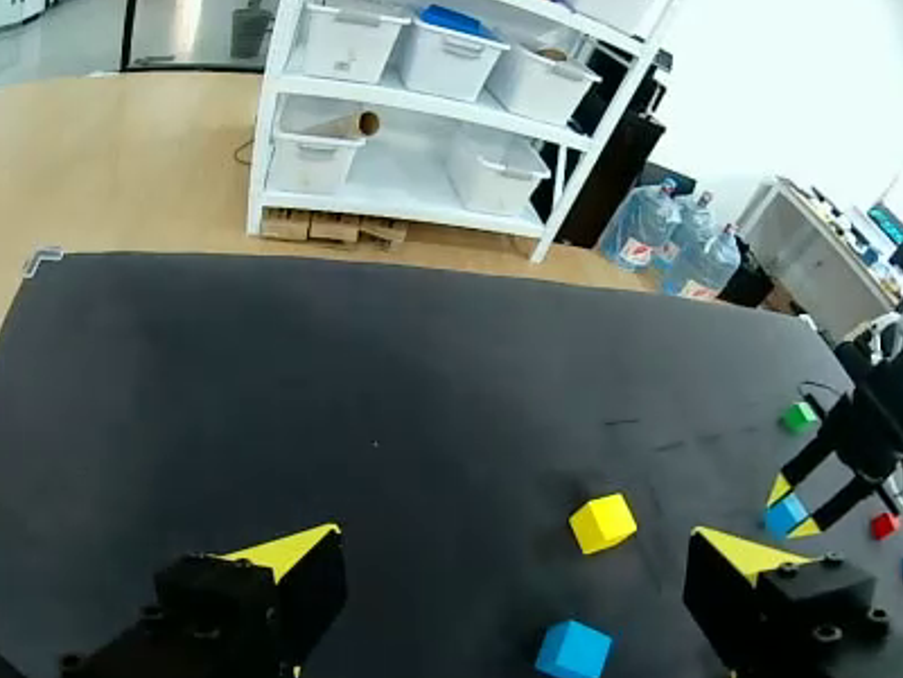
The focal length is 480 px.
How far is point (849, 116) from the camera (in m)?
2.097
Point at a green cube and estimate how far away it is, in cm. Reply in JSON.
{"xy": [800, 416], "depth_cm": 51.6}
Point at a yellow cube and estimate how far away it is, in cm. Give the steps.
Location: (606, 520)
Edges: (575, 536), (628, 510)
Span in the image = √((628 − 575)² + (536 − 510)²) = 59 px
True span ≈ 4.0 cm
Distance from the camera = focal length × true span ÷ span in the image = 480 × 4.0 ÷ 59 = 32.5 cm
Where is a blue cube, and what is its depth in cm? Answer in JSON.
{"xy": [574, 649], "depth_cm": 23.2}
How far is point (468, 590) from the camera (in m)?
0.263
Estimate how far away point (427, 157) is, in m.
1.772
